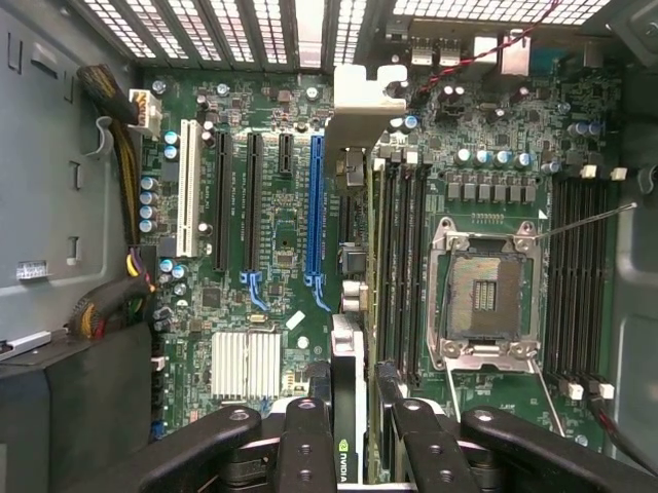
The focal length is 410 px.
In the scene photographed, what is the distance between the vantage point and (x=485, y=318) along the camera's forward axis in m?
0.272

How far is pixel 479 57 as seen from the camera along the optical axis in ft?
0.751

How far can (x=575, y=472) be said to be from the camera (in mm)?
79

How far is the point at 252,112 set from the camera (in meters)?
0.266

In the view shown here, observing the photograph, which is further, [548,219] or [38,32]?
[548,219]

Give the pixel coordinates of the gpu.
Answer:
(350, 349)

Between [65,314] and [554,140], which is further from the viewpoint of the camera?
[554,140]

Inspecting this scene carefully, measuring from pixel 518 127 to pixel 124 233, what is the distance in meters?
0.270

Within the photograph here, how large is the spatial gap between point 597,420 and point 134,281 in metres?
0.297

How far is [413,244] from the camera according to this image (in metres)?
0.269

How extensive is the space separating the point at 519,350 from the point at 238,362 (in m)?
0.188

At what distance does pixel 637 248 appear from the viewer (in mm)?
264

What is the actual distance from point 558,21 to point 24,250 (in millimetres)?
301

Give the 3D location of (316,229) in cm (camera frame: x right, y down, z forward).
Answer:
(-0.8, -1.4, 26.5)

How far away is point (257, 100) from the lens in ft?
0.874

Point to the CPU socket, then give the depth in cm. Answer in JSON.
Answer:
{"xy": [484, 298], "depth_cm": 27.2}

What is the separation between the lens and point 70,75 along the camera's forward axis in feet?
0.651

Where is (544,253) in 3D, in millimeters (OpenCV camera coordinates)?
(148, 1, 274)

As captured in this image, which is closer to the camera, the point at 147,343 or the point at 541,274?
the point at 147,343
